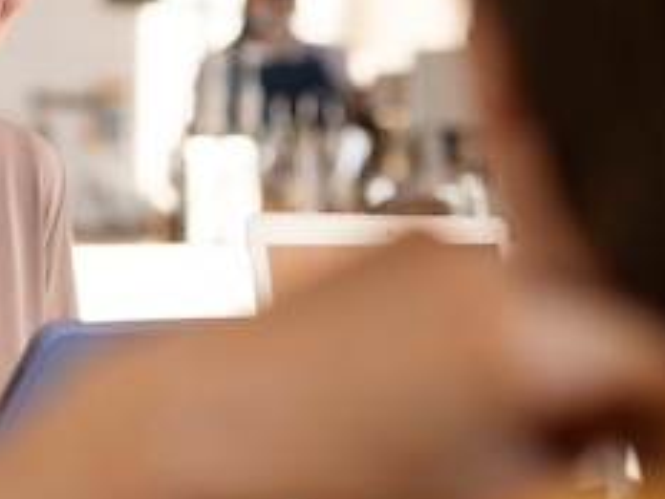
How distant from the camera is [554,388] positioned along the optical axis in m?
0.43

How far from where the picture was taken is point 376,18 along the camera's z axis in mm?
9205

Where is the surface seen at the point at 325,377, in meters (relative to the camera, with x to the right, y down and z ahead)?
(0.00, 0.03, 0.42)

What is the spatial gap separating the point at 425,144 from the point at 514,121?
18.1ft

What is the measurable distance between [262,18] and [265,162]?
195 cm

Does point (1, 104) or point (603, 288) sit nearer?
point (603, 288)

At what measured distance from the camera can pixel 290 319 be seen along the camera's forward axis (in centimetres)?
42

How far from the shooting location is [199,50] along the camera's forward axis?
26.8 feet

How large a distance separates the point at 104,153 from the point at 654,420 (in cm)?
719

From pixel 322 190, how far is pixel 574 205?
3586 millimetres

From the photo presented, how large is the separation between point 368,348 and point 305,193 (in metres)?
3.55

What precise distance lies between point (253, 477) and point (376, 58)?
8.85 m

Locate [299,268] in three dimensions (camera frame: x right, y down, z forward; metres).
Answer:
(-0.02, 0.01, 1.31)

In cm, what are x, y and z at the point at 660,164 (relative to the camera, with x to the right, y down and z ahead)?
(7, -2, 41)

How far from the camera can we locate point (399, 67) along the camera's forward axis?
8.38 metres

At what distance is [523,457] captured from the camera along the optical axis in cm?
44

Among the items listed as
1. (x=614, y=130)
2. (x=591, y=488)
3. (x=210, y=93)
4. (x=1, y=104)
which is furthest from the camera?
(x=1, y=104)

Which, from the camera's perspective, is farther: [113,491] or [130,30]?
[130,30]

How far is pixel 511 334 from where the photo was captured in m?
0.43

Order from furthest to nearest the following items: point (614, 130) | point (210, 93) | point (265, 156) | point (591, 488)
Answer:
point (210, 93)
point (265, 156)
point (591, 488)
point (614, 130)

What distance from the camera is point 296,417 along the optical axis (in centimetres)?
42

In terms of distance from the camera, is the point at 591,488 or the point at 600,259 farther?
the point at 591,488

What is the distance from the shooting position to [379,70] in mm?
8778
